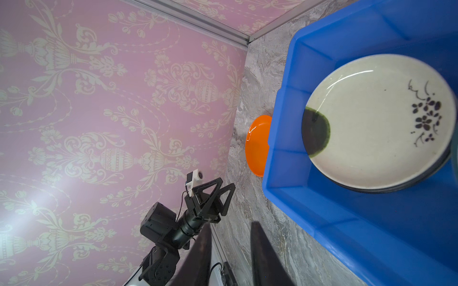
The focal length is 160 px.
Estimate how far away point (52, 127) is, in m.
0.476
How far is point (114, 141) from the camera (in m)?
0.544
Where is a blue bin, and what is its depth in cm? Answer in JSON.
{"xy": [390, 234], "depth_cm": 19.4}
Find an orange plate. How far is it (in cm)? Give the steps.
Pixel: (256, 147)
Opposite edges: (254, 173), (260, 116)
Size in the image = sqrt((260 - 254)^2 + (173 - 116)^2) = 57 px
Physical size ≈ 14.6 cm
Distance = focal length * physical size / size in the image = 160 * 14.6 / 57 = 41.0 cm
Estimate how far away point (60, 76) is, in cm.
45.7
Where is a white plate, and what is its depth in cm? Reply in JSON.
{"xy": [376, 142], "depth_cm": 20.0}
